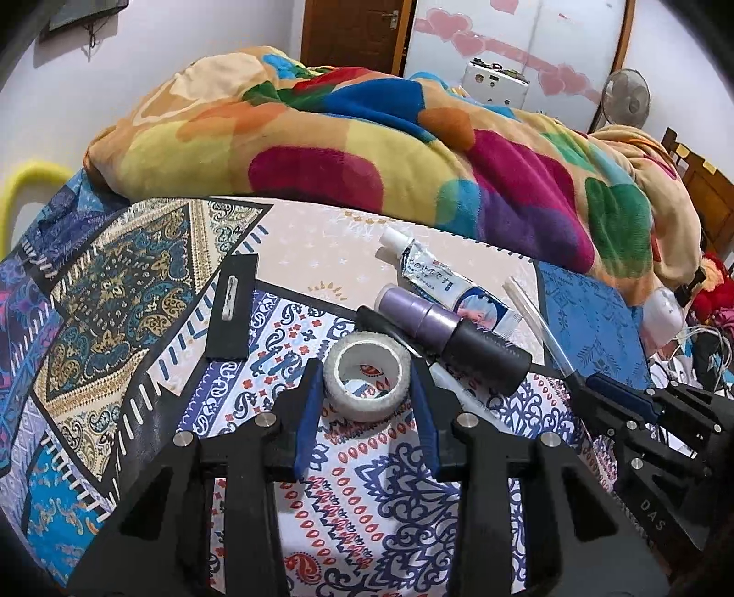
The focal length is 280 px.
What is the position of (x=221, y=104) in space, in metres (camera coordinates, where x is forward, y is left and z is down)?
(0.283, 0.201, -0.264)

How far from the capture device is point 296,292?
6.36 inches

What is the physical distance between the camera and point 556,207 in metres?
0.232

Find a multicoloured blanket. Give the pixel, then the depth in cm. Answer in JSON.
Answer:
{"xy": [367, 152], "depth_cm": 24.6}

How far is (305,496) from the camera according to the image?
9.6 centimetres

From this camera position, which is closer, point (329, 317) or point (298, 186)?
point (329, 317)

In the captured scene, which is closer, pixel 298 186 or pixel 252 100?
pixel 298 186

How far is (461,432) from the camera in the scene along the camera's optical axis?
71mm

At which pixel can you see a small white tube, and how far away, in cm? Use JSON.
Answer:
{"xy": [447, 287], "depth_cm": 16.2}

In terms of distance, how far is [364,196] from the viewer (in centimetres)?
25.6

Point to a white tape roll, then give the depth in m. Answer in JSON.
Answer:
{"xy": [367, 381], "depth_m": 0.132}

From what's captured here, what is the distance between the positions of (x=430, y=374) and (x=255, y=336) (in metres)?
0.092

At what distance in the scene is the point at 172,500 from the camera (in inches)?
1.61

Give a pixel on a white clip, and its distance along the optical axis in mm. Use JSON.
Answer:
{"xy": [231, 291], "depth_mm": 155}

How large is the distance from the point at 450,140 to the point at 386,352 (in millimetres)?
253

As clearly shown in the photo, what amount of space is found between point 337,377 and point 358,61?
8.481 feet

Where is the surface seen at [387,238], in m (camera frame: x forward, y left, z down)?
(0.180, -0.013, -0.038)

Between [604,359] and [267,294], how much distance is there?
241mm

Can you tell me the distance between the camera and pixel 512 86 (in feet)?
3.376

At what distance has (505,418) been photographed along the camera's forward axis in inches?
4.92

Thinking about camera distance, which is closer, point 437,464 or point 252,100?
point 437,464
